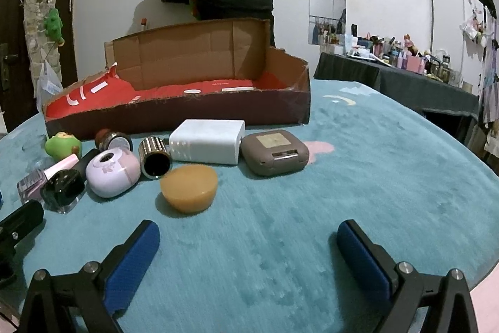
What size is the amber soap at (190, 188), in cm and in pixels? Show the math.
Actual size ≈ 3.5 cm
Opposite edges: (161, 192), (218, 185)
Apparent size = sqrt((218 - 161)^2 + (192 - 185)^2) = 57 px
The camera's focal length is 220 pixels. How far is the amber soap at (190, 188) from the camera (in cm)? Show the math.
Distance = focal length * actual size / apparent size = 220 * 3.5 / 57 = 13.5 cm
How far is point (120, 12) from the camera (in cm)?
102.8
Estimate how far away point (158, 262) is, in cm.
9.7
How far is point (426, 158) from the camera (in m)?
0.177
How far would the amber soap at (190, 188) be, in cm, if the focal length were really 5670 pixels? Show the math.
Distance = focal length * actual size / apparent size = 5670 * 3.5 / 57 = 348.2 cm
